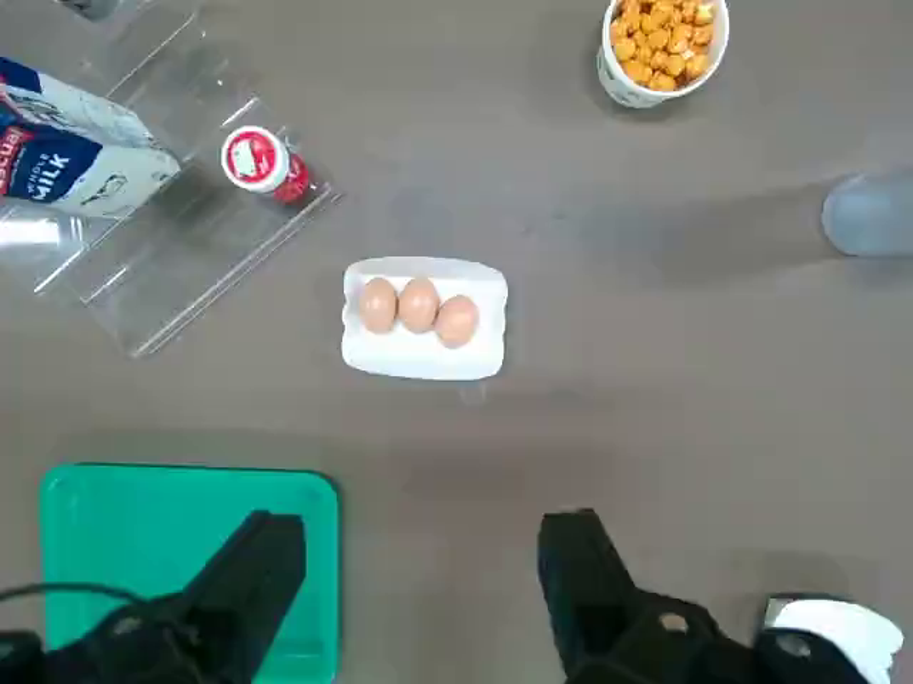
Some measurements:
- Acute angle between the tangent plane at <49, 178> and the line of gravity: 3°
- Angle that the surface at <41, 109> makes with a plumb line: 7°
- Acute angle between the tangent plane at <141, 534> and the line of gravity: 89°
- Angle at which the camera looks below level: 84°
